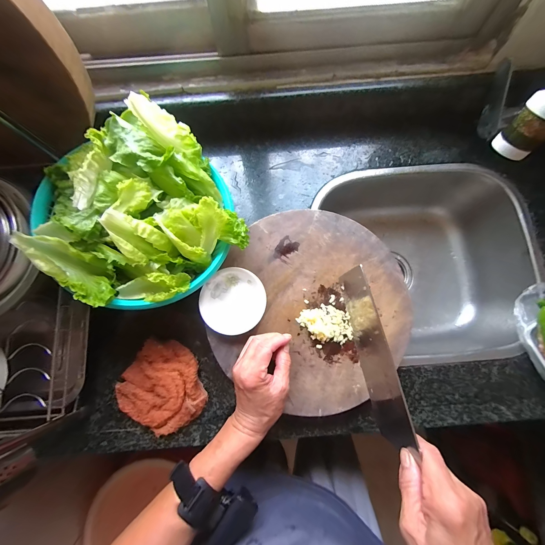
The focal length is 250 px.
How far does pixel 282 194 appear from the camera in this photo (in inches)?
18.18

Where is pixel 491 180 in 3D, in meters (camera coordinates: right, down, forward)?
(0.400, -0.168, 0.460)

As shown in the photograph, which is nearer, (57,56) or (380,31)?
(57,56)

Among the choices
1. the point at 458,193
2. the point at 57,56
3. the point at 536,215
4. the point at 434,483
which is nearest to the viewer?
the point at 434,483

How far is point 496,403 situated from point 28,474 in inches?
25.57

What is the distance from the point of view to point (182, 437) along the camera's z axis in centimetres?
39.0

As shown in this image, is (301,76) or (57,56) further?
(301,76)

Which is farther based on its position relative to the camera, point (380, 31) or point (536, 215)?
point (536, 215)

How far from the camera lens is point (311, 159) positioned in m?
0.475

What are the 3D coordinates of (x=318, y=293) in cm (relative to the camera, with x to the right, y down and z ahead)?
(7.2, 3.2, 39.0)

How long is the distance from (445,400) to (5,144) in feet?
2.411

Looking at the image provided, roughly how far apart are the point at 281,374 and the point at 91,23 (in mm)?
571

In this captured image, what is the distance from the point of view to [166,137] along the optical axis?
1.016ft

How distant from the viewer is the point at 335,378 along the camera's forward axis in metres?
0.366

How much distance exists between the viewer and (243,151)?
48.4cm

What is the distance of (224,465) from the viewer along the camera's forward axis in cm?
29.0

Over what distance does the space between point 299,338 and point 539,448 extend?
2.869 ft

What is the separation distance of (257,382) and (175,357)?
0.171 m

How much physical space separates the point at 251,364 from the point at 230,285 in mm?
128

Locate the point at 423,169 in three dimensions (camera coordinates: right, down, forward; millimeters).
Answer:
(284, -194, 472)

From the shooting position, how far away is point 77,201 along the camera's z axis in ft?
0.981

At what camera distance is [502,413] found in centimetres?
38.6

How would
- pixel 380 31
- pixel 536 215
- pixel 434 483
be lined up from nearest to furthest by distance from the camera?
pixel 434 483, pixel 380 31, pixel 536 215
